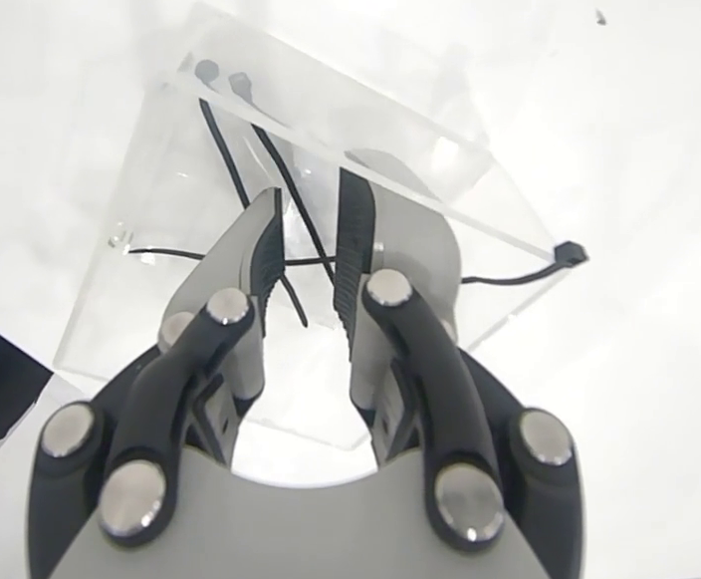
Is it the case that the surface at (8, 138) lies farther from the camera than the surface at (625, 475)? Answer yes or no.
No
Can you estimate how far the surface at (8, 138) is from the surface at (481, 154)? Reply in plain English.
Roughly 139 mm.
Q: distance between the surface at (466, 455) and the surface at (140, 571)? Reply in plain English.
About 43 mm.
